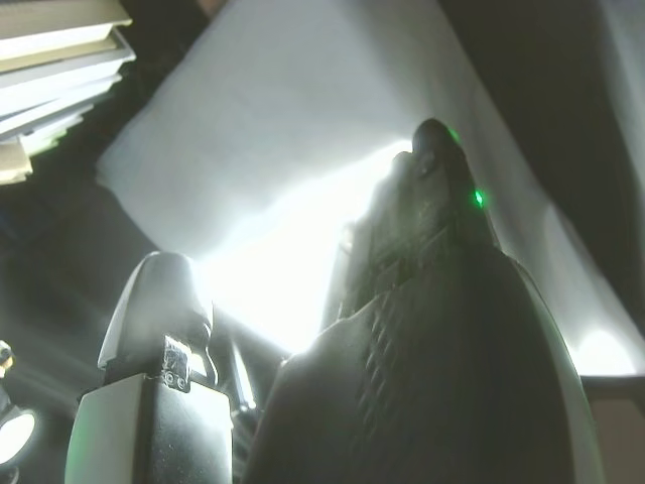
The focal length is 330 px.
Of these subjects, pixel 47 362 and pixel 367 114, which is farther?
pixel 47 362

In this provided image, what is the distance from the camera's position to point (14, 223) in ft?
1.630

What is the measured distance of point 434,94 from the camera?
0.311 m

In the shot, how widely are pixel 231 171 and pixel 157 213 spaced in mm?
174

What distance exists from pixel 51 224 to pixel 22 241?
0.054m

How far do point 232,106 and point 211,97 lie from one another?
0.091 ft

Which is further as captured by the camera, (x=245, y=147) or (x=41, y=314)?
(x=41, y=314)

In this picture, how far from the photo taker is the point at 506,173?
1.321ft

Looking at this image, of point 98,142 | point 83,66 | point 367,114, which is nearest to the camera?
point 83,66

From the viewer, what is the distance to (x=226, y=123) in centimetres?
37.1

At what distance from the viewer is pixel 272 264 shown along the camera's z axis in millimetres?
477

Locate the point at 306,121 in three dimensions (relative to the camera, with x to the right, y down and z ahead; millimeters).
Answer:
(-38, -136, 333)

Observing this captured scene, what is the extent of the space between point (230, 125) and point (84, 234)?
0.385m

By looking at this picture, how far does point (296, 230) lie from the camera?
0.423 m

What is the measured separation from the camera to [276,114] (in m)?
0.342

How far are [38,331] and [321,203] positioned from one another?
60.1 cm

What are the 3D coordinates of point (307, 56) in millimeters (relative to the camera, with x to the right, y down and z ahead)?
(-33, -180, 297)

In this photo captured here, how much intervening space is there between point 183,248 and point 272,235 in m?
0.176

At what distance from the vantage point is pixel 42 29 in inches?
7.25

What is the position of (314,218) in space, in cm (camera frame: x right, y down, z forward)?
(-3.7, -4.8, 40.2)

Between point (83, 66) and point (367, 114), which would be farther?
point (367, 114)

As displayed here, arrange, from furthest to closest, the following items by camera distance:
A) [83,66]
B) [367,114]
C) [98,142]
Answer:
[98,142], [367,114], [83,66]

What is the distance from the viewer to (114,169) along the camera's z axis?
1.574ft
